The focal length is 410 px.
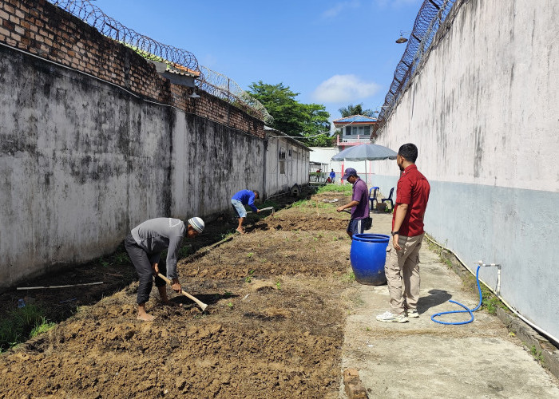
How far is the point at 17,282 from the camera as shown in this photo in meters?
5.21

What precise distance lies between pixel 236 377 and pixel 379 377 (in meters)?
1.14

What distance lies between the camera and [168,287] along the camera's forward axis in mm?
5863

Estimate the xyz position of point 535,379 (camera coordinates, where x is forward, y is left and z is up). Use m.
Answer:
(3.16, -1.98, -1.39)

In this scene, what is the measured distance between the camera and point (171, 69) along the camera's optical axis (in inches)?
376

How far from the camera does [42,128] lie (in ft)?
18.4

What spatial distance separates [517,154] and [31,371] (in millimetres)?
4926

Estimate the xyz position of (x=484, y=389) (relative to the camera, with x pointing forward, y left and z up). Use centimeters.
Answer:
(306, -153, -142)

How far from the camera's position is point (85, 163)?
6.52 meters

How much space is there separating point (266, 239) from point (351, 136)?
1598 inches

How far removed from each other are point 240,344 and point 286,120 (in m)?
39.5

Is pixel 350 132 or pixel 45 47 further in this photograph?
pixel 350 132

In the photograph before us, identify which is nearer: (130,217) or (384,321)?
(384,321)

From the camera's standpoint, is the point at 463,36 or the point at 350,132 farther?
the point at 350,132

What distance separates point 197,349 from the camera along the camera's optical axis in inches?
146

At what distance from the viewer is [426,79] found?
9.49m

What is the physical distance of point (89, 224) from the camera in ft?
21.8

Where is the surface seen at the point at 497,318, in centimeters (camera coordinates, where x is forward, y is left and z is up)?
(446, -238, -130)

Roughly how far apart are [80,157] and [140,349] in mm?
3815

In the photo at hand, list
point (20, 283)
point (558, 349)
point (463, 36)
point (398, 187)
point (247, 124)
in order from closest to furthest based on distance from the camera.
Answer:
1. point (558, 349)
2. point (398, 187)
3. point (20, 283)
4. point (463, 36)
5. point (247, 124)

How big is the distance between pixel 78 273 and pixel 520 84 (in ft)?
20.6

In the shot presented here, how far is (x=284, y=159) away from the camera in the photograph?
77.0 ft

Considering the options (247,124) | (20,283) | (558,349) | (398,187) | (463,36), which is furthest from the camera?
(247,124)
